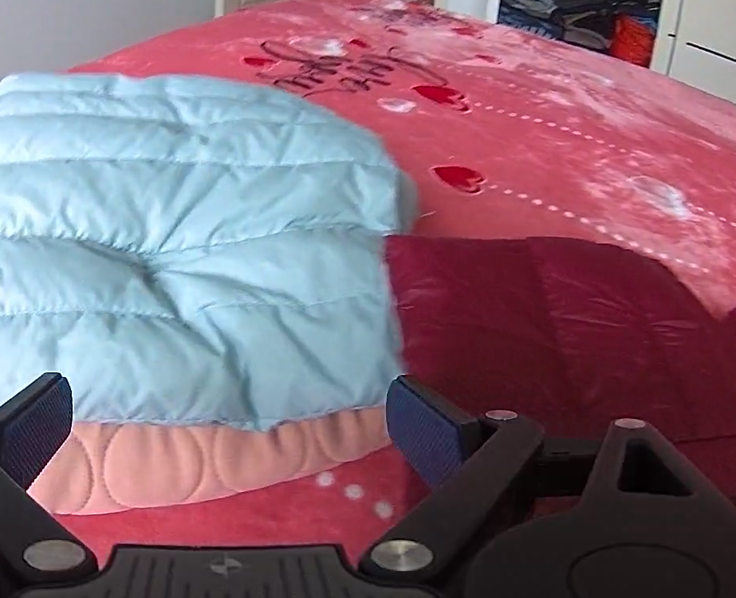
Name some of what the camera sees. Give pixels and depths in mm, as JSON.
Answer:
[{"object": "blue jacket", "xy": [26, 246], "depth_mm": 235}, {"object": "bed", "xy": [624, 182], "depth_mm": 601}, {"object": "folded pink quilt", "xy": [122, 454], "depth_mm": 241}]

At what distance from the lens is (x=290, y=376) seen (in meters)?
0.251

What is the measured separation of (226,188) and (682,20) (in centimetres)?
223.2

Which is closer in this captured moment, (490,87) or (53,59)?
(490,87)

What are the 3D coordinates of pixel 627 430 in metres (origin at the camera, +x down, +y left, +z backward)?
(0.024, -0.047, -0.097)

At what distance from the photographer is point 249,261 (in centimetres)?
27.3

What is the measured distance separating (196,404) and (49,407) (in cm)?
12.5

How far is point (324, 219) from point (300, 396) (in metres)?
0.100

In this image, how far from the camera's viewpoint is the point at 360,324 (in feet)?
0.868

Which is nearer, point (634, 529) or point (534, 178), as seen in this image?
point (634, 529)

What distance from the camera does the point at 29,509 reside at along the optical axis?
0.211 feet

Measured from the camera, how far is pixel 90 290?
23.8 cm

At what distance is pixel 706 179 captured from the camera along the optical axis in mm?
671

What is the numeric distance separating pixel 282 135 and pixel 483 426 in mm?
267

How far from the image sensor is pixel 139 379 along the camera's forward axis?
22.8 centimetres

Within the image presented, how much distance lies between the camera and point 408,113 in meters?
0.652

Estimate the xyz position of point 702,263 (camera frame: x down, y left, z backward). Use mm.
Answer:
(-24, -317, -492)

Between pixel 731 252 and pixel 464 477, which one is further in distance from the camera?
pixel 731 252
